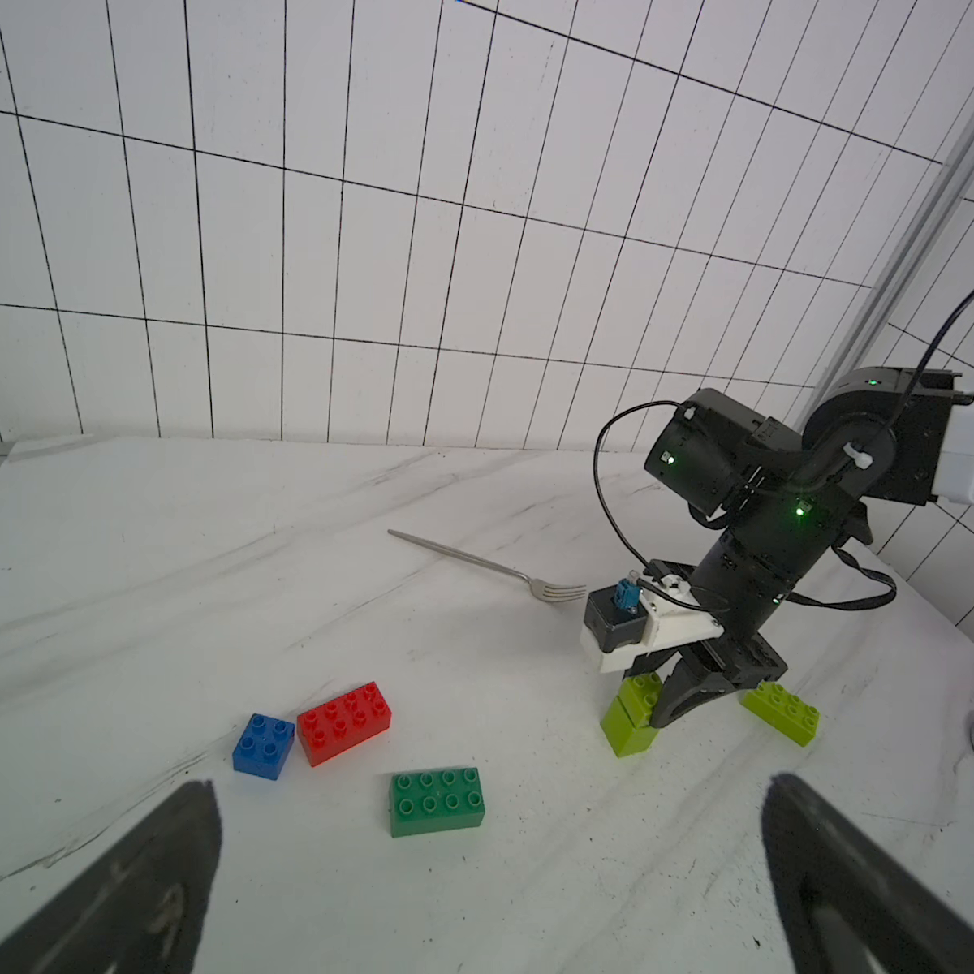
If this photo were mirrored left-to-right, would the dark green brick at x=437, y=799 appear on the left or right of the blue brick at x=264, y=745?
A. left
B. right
A. left
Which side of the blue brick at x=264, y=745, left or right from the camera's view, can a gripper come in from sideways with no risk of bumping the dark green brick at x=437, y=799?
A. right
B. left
B. left
